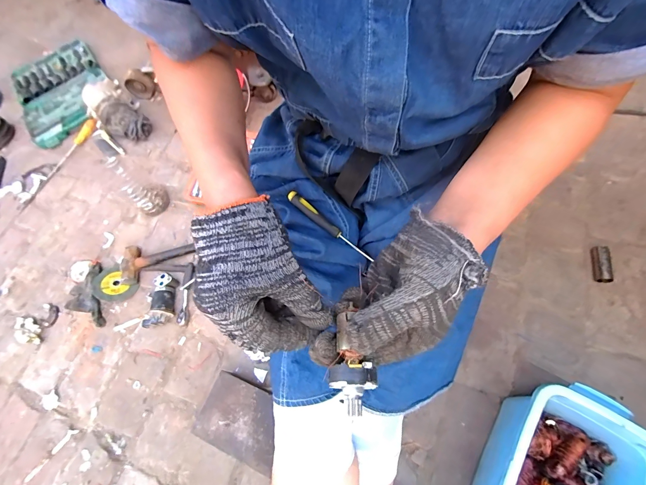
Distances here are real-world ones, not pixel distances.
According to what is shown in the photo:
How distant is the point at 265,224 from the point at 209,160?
7.6cm

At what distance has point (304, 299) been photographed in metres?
0.23

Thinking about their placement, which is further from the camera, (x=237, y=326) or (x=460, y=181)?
(x=460, y=181)

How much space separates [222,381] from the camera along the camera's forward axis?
0.61 metres

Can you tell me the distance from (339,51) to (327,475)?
1.529 feet

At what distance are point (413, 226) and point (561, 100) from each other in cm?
17.9

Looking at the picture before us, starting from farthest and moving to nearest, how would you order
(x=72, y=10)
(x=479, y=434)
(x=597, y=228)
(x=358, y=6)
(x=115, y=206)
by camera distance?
(x=72, y=10)
(x=115, y=206)
(x=597, y=228)
(x=479, y=434)
(x=358, y=6)

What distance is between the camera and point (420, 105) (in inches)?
9.49

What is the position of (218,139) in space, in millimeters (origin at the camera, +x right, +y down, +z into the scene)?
(-86, -85, 253)

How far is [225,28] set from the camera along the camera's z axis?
237mm

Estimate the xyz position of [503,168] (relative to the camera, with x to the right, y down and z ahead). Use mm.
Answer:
(154, -63, 261)

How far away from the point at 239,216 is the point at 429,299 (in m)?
0.14

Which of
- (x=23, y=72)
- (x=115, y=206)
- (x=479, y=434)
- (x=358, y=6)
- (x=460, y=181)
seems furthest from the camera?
(x=23, y=72)

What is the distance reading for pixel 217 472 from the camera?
0.60 m

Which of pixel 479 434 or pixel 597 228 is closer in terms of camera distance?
pixel 479 434

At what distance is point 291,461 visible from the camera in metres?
0.40

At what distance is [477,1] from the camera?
0.625 feet

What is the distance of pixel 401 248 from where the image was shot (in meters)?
0.25

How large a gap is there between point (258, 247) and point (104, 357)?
73.5cm

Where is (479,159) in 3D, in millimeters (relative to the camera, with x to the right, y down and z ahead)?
(145, -77, 284)

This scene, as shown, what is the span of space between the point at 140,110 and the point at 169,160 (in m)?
0.28

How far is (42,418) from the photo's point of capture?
67.5 centimetres

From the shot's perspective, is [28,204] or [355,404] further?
[28,204]
